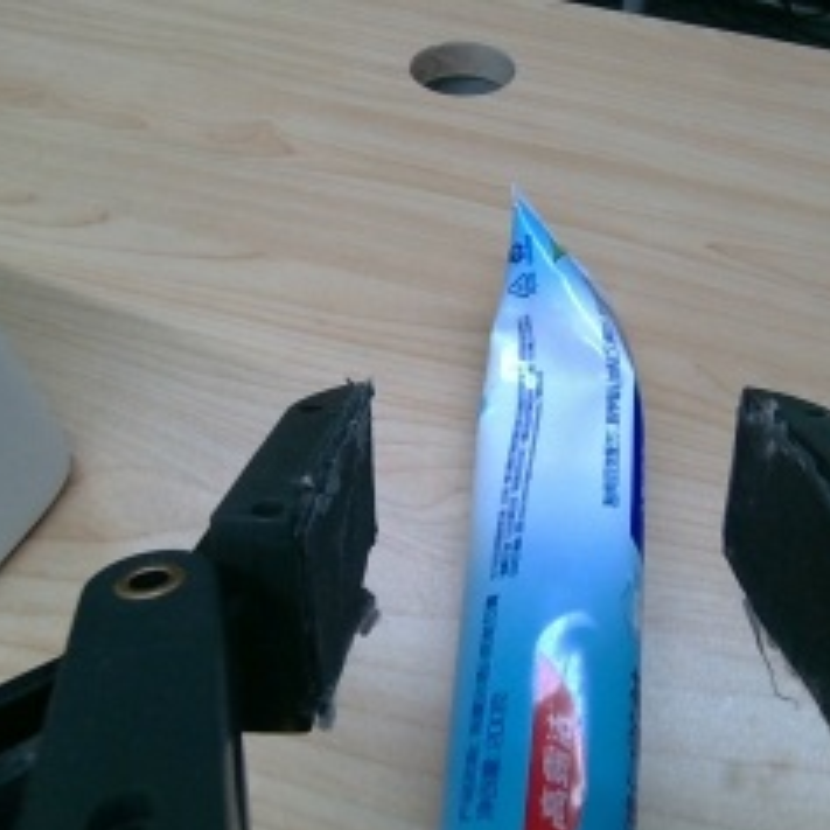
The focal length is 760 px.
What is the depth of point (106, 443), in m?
0.22
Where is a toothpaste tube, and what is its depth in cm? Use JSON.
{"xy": [544, 723], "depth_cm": 14.5}
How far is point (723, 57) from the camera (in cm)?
37.0
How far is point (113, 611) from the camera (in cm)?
6.3
